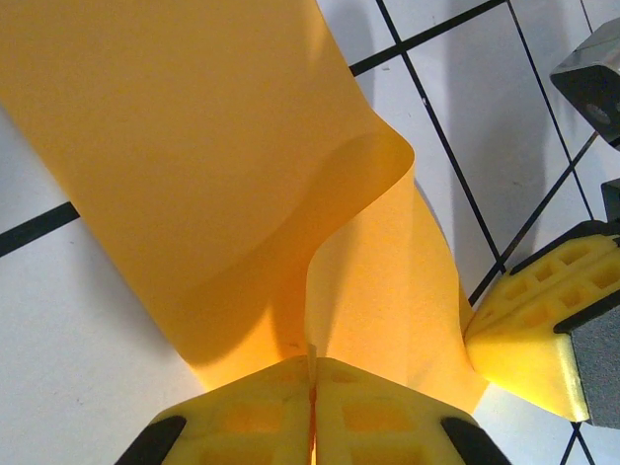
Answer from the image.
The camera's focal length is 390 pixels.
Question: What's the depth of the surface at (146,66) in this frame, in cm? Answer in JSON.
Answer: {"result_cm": 9.6}

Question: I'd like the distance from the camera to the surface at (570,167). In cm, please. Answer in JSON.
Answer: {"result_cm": 22.4}

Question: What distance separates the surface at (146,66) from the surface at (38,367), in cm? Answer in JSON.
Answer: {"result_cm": 7.2}

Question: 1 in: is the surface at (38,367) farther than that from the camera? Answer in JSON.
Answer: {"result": true}

